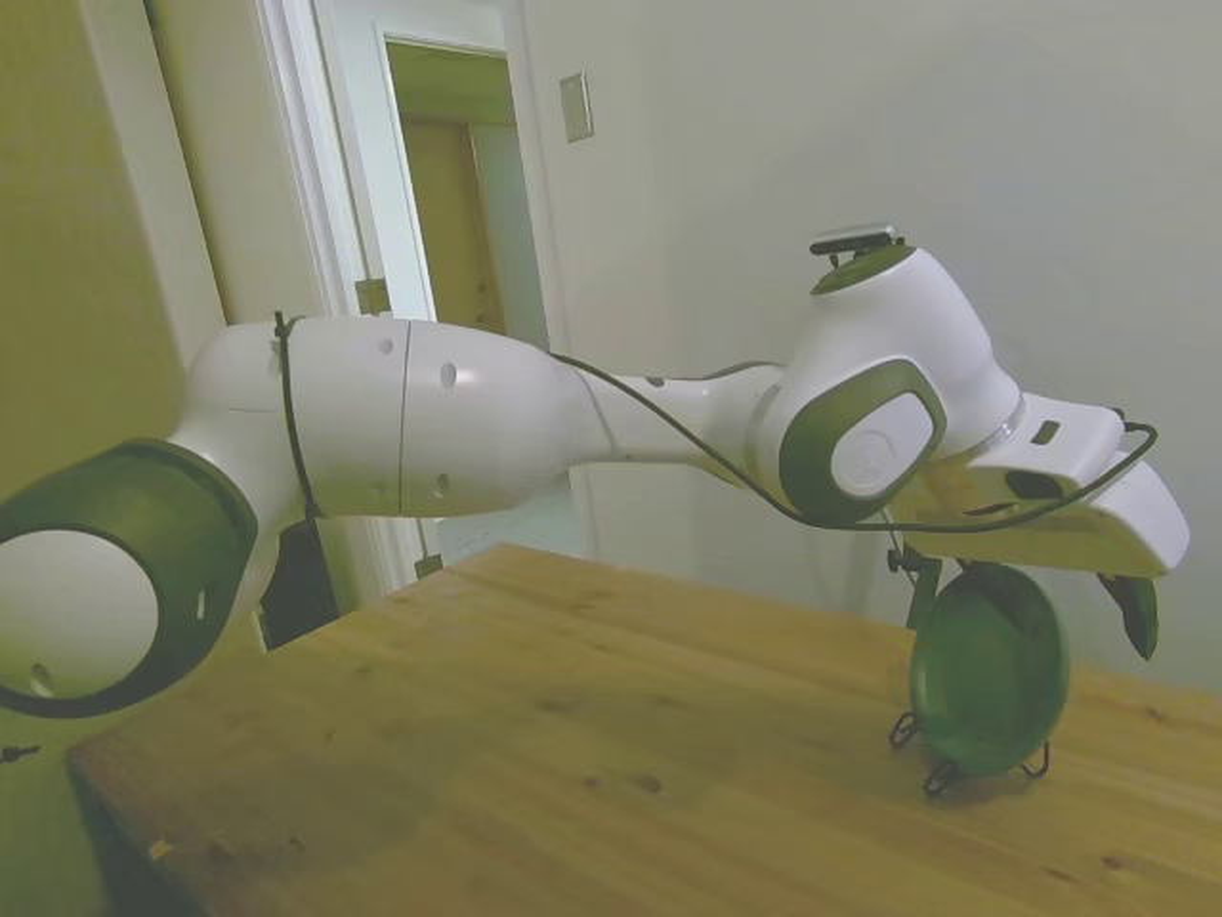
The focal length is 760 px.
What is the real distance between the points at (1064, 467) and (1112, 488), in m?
0.03
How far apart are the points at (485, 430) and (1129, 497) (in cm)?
37.2
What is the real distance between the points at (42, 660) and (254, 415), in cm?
12.9
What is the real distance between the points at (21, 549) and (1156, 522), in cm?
56.7
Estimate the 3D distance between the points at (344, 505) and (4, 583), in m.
0.14
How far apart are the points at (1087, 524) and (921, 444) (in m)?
0.13
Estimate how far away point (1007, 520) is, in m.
0.52
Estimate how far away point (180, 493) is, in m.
0.33
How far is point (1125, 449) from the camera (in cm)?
45.7
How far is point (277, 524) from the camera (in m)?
0.38
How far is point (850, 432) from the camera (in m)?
0.43
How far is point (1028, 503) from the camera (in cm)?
47.7
